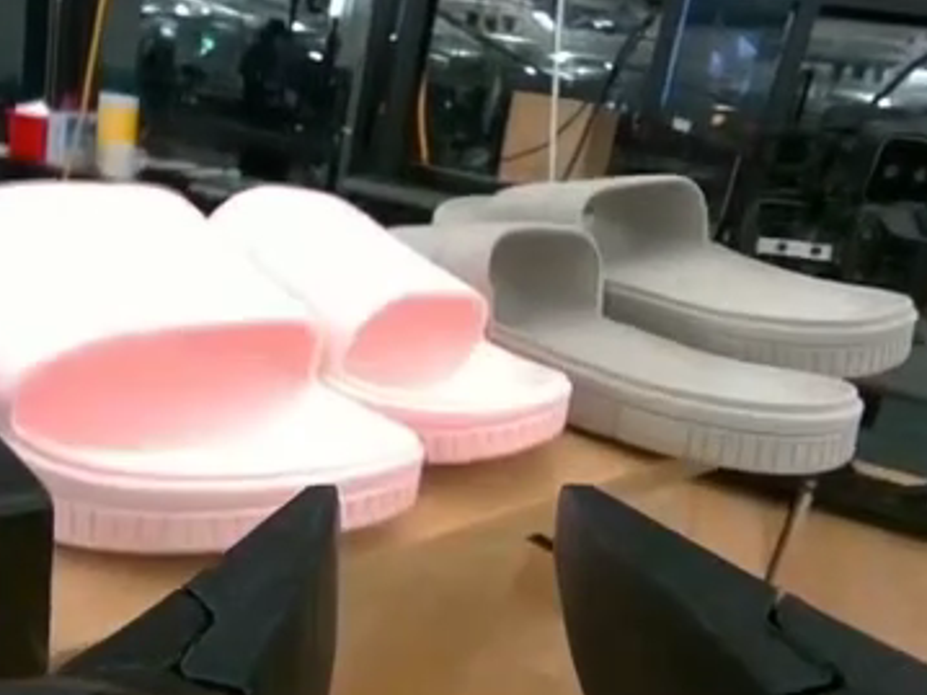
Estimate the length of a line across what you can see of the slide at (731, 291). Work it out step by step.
True span ~ 18.9 cm
Edge pixels: (529, 183), (880, 371)
Span in the image = sqrt((880 - 529)**2 + (371 - 183)**2) = 398 px
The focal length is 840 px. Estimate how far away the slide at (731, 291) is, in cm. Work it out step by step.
Depth = focal length * true span / span in the image = 840 * 18.9 / 398 = 39.9 cm
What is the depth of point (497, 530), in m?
0.23
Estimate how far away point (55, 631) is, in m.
0.16
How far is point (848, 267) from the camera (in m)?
0.51
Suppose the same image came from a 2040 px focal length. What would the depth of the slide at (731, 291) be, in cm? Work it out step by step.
Depth = focal length * true span / span in the image = 2040 * 18.9 / 398 = 96.9 cm
